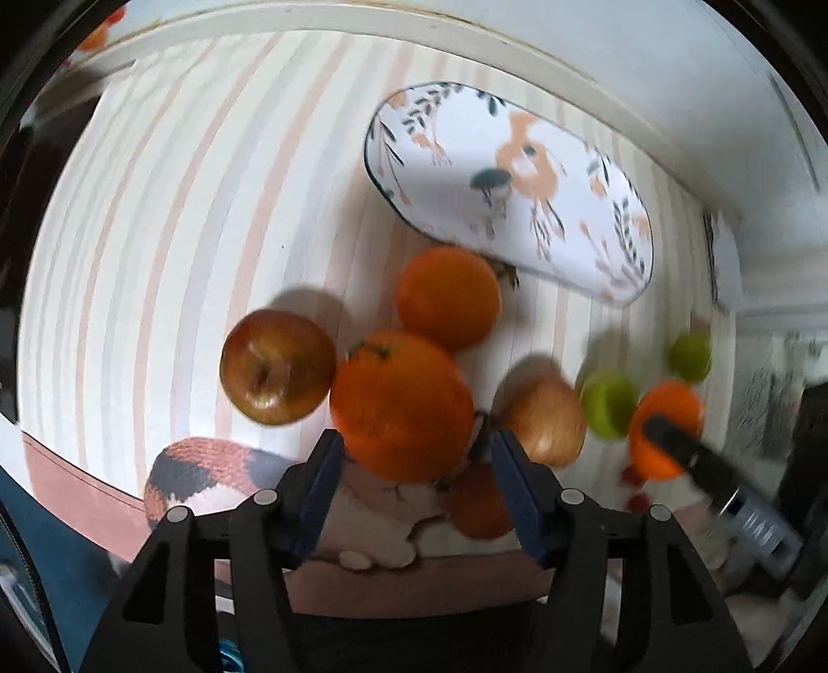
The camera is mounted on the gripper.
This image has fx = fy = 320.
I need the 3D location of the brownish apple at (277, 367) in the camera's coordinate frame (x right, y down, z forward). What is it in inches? -2.6, 0.3, 5.5
